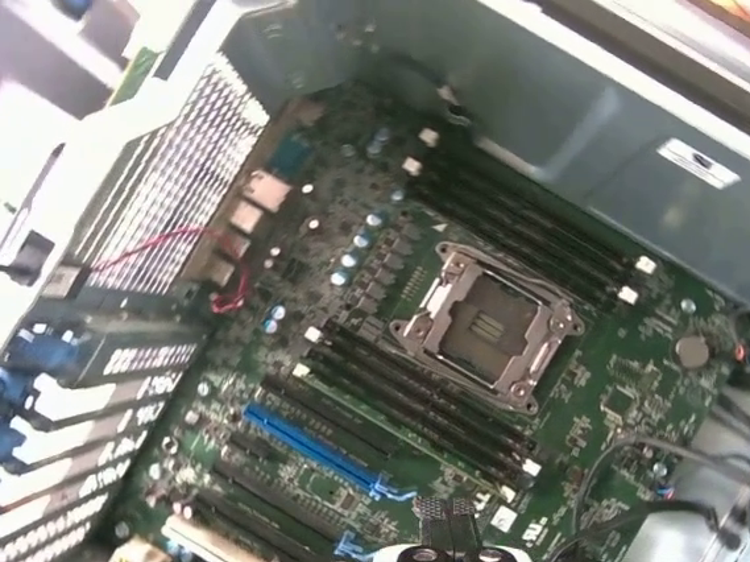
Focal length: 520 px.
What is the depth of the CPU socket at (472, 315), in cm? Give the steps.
True size ≈ 8.4 cm
Endpoints: (429, 291), (550, 360)
Size in the image = √((550 - 429)² + (360 - 291)²) = 139 px
Depth = focal length · true size / size in the image = 520 · 8.4 / 139 = 31.4 cm
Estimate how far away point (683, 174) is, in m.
0.224
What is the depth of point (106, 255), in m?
0.215
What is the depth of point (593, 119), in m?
0.224
